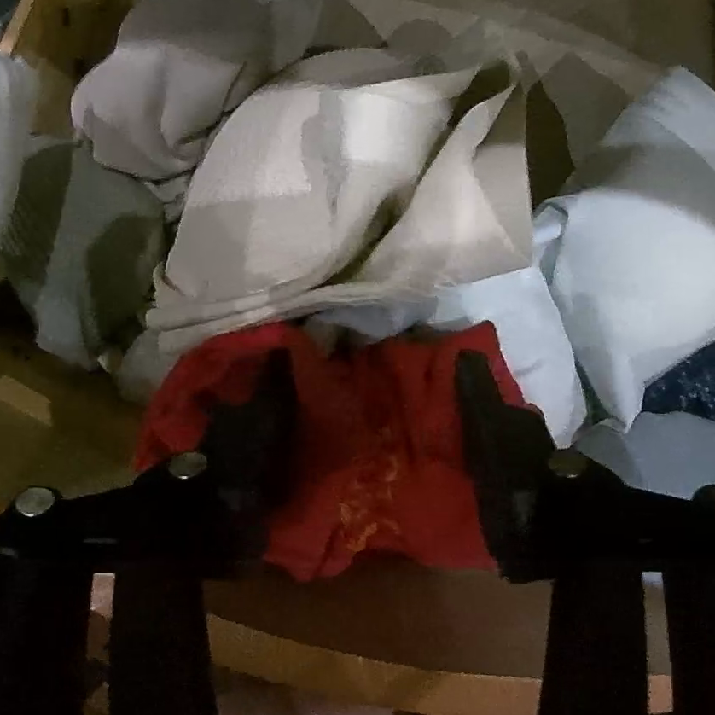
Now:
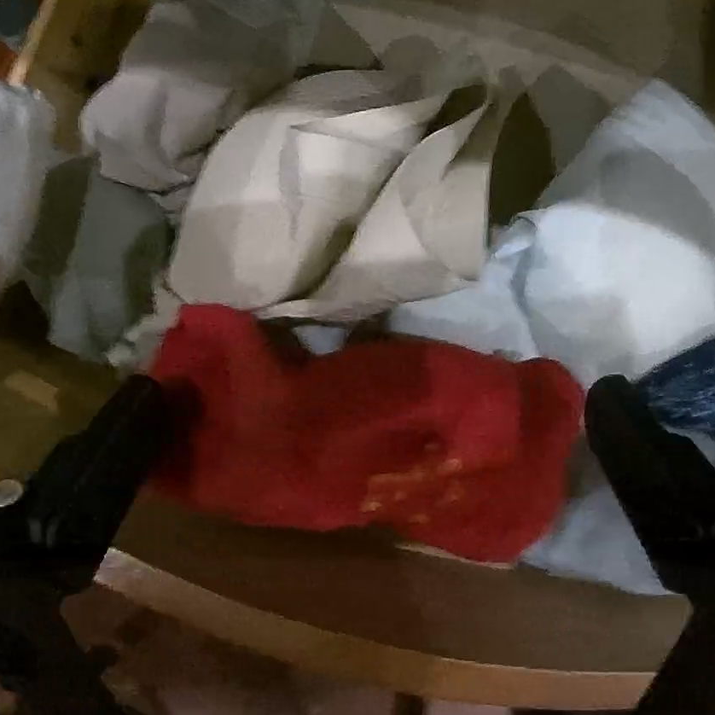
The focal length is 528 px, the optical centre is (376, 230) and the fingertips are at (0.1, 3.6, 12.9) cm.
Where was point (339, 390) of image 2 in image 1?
[385, 382]
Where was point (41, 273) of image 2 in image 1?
[25, 271]
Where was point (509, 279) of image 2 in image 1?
[539, 269]
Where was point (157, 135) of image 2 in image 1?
[157, 115]
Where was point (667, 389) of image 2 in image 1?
[702, 380]
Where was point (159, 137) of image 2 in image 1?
[159, 118]
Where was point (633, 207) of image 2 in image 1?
[663, 194]
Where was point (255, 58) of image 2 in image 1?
[265, 32]
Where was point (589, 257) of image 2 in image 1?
[622, 245]
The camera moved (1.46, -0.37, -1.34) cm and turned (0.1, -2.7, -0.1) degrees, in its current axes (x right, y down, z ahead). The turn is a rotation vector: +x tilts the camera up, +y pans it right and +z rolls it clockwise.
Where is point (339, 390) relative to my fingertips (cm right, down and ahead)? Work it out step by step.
Match in image 1: (385, 382)
Lens distortion: small
Corrected for the turn = (385, 382) rotated by (-0.1, 2.7, 0.1) degrees = (410, 383)
Parallax in x = 410 - 339 = 71 px
Pixels from centre = 410 - 376 = 34 px
Depth = (focal length * move right - pixels from centre * move ahead) / parallax = (528 * 1.46 - 34 * (-1.34)) / 71 = (770.88 - (-45.56)) / 71 = 816.44 / 71 = 11.5 cm
Right of the camera = (x - centre x) * depth / focal length = (339 - 376) * 11.5 / 528 = -0.8 cm
Down from the camera = (y - centre y) * depth / focal length = (390 - 230) * 11.5 / 528 = 3.5 cm
Offset = (right, down, depth) - fingertips = (-0.8, 3.5, 11.5) - (0.1, 3.6, 12.9) = (-0.9, -0.1, -1.4) cm
If I closed now, would that point be between the fingertips? yes
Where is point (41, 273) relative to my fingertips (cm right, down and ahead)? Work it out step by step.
Match in image 1: (25, 271)
Lens distortion: large, but it mostly cancels out here
Corrected for the turn = (25, 271) rotated by (-0.1, 2.7, 0.1) degrees = (60, 270)
Parallax in x = 60 - 41 = 19 px
Pixels from centre = 60 - 376 = -316 px
Depth = (focal length * move right - pixels from centre * move ahead) / parallax = (528 * 1.46 - (-316) * (-1.34)) / 19 = (770.88 - 423.44) / 19 = 347.44 / 19 = 18.3 cm
Right of the camera: about -13.6 cm
Down from the camera: about 1.7 cm
Offset = (right, down, depth) - fingertips = (-13.6, 1.7, 18.3) - (0.1, 3.6, 12.9) = (-13.7, -1.9, 5.4) cm
If I closed now, would that point be between the fingertips? no
